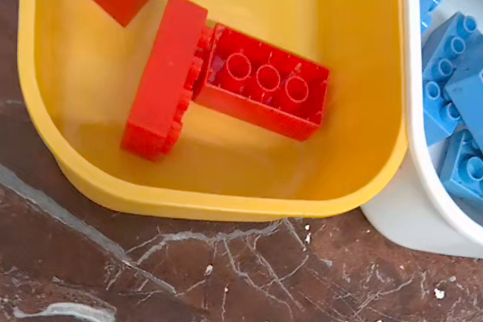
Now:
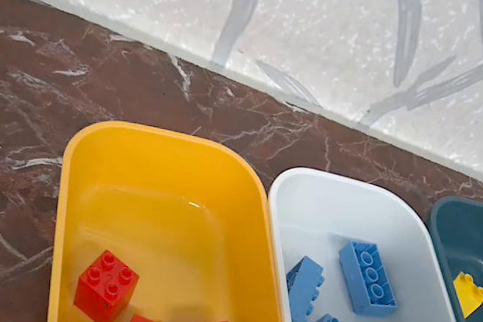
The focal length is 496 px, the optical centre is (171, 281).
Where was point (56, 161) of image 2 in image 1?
out of view
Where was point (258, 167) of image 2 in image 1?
out of view
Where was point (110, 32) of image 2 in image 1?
out of view
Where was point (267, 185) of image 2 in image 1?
out of view
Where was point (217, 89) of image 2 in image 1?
out of view
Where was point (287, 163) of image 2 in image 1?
out of view
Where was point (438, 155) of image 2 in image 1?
out of view
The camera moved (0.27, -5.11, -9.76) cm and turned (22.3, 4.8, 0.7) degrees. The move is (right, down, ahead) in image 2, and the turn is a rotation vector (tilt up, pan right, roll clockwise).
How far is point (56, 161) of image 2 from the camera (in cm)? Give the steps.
Match in image 1: out of view, so can't triangulate
Depth ≈ 43.9 cm
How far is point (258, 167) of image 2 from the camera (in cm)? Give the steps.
Match in image 1: out of view, so can't triangulate
Depth ≈ 51.4 cm
